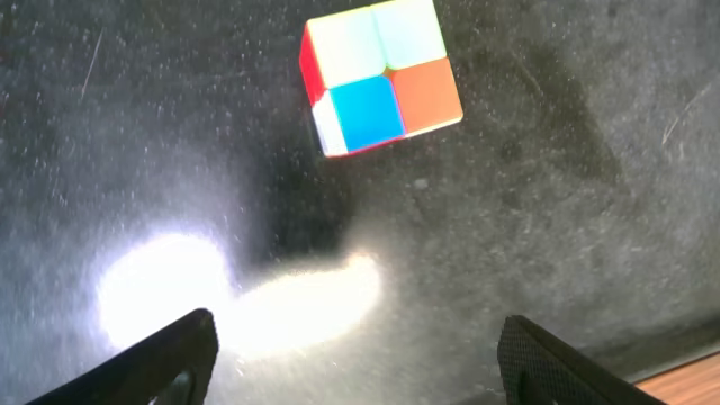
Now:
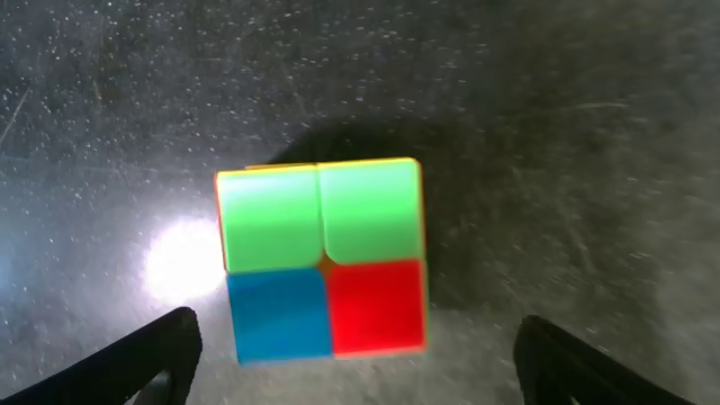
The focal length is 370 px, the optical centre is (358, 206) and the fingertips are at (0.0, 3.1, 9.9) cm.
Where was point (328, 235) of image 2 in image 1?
[388, 51]
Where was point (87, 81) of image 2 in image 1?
[150, 14]
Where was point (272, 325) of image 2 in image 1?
[364, 119]
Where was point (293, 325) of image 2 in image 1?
[377, 117]
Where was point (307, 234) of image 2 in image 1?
[374, 53]
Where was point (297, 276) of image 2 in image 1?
[374, 81]
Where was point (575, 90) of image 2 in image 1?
out of view
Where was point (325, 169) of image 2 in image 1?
[376, 7]
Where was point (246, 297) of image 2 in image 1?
[345, 102]
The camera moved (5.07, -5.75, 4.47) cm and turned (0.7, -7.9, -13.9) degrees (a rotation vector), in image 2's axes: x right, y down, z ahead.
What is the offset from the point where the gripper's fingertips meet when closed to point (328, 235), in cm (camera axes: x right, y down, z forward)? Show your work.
Match in image 1: (388, 51)
Lens distortion: small
With the camera's turn undone = (388, 51) rotated by (-0.7, 7.9, 13.9) degrees = (477, 70)
Shift in y = 70 - 235 = -165 px
Pixels from centre = 70 - 206 = -136 px
Depth = (focal length * move down - pixels from centre * move ahead) / shift = (370 * (-5.75) - (-136) * 4.47) / (-165) = (-2127.5 - (-607.92)) / (-165) = -1519.58 / (-165) = 9.2 cm
Right of the camera = (x - centre x) * depth / focal length = (328 - 358) * 9.2 / 370 = -0.7 cm
Down from the camera = (y - centre y) * depth / focal length = (235 - 206) * 9.2 / 370 = 0.7 cm
From the fingertips = (right, down, depth) - fingertips = (-0.7, 0.7, 9.2) - (0.0, 3.1, 9.9) = (-0.7, -2.4, -0.7) cm
Between the fingers? no
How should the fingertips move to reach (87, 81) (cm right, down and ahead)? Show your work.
Match in image 1: (150, 14)
Lens distortion: small
With the camera's turn undone = (150, 14) rotated by (-0.7, 7.9, 13.9) degrees = (260, -6)
Shift in x = 260 - 87 = 173 px
Pixels from centre = 260 - 358 = -98 px
Depth = (focal length * move right - pixels from centre * move ahead) / shift = (370 * 5.07 - (-98) * 4.47) / 173 = (1875.9 - (-438.06)) / 173 = 2313.96 / 173 = 13.4 cm
Right of the camera = (x - centre x) * depth / focal length = (87 - 358) * 13.4 / 370 = -9.8 cm
Down from the camera = (y - centre y) * depth / focal length = (81 - 206) * 13.4 / 370 = -4.5 cm
From the fingertips = (right, down, depth) - fingertips = (-9.8, -4.5, 13.4) - (0.0, 3.1, 9.9) = (-9.8, -7.6, 3.5) cm
Between the fingers? no
